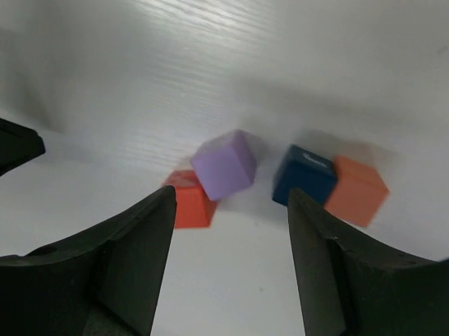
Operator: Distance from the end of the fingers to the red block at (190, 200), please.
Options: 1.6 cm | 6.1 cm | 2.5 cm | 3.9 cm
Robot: 6.1 cm
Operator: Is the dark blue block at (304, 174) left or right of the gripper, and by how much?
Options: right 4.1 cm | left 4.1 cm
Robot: right 4.1 cm
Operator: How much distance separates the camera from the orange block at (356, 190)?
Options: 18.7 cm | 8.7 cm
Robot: 18.7 cm
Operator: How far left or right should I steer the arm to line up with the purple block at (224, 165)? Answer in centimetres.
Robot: left 0.5 cm
